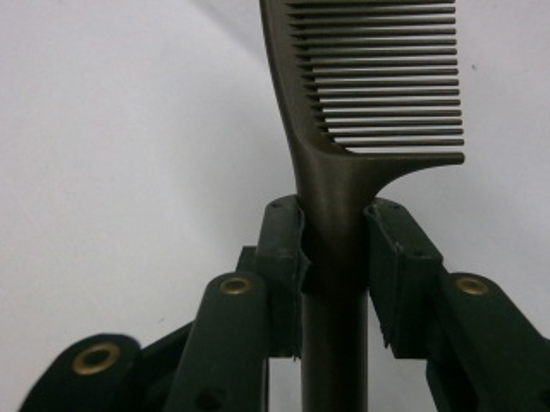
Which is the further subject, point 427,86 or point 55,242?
point 55,242

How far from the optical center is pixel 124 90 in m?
0.201

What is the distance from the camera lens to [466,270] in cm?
15.3

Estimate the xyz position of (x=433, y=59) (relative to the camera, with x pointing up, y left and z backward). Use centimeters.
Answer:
(3.5, -3.8, -8.7)

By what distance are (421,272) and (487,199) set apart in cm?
11.7

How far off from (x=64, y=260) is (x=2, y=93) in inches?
4.11

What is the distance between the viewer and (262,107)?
19.0cm

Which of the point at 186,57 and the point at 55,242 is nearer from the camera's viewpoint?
the point at 55,242

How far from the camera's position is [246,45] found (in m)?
0.205

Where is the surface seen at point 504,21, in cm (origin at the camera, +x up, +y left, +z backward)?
(10.2, -12.7, -19.6)

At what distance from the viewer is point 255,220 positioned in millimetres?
169

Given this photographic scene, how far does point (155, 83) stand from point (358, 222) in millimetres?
154

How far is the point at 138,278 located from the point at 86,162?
6.6 cm

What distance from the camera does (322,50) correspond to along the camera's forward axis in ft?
0.293

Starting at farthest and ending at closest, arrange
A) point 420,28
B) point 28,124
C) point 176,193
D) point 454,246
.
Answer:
point 28,124, point 176,193, point 454,246, point 420,28

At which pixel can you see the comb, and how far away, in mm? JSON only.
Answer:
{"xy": [342, 129], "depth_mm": 91}

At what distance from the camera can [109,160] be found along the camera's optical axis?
0.187m

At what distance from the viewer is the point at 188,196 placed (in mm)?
177
